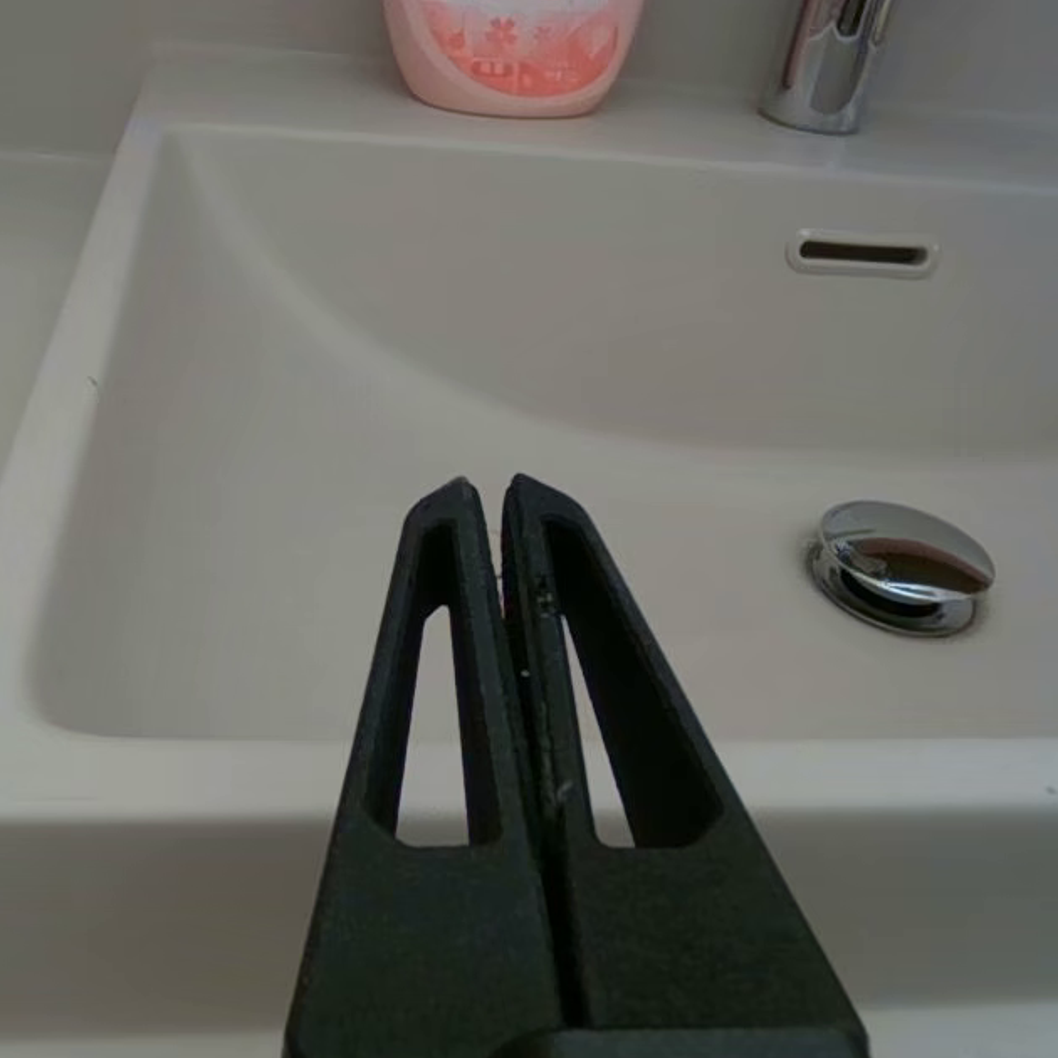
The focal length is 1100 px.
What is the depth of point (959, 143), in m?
0.498
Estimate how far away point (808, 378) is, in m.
0.472
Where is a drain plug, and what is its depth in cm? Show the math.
Position in the image: (904, 570)
Opposite edges: (819, 534), (978, 602)
Span in pixels = sqrt((978 - 819)^2 + (602 - 534)^2) = 173 px
Real span ≈ 6.1 cm
Distance from the camera = focal length * real span / span in pixels = 1100 * 6.1 / 173 = 38.8 cm
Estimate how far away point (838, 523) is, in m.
0.426
